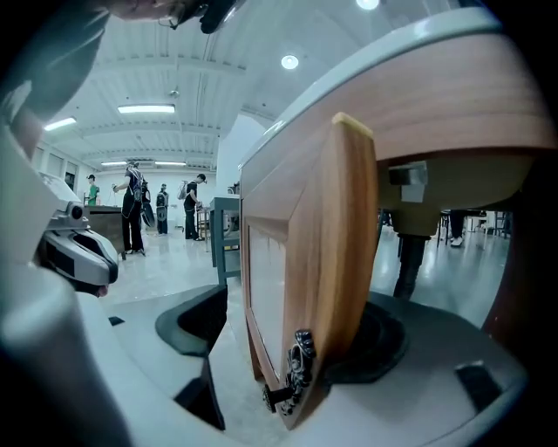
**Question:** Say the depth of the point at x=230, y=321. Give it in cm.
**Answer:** 61.9

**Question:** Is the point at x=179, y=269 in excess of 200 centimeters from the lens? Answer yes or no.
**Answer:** No.

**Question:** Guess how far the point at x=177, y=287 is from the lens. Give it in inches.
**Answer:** 35.8

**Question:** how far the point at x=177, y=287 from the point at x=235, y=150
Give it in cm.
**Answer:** 320.4

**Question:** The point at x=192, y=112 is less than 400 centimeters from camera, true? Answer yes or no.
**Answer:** Yes.

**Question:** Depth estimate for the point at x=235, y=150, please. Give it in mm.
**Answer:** 3068

